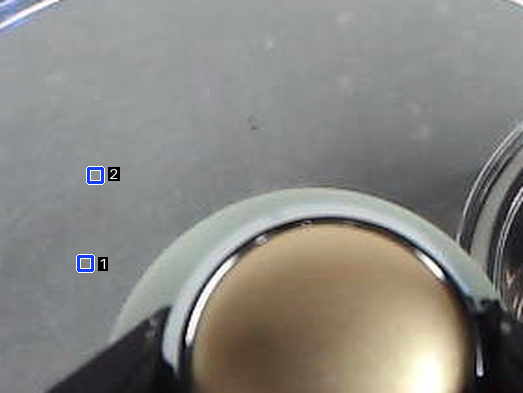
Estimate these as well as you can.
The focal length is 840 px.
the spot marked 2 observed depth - 0.668m
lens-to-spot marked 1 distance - 0.619m
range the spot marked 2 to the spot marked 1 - 0.082m
